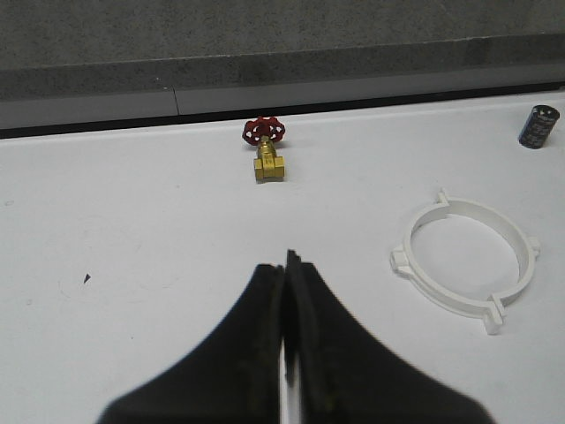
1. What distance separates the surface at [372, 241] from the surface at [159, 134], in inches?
12.1 in
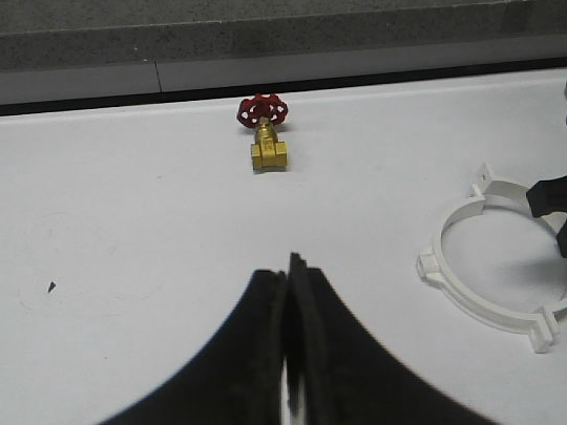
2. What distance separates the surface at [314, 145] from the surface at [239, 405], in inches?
18.4 in
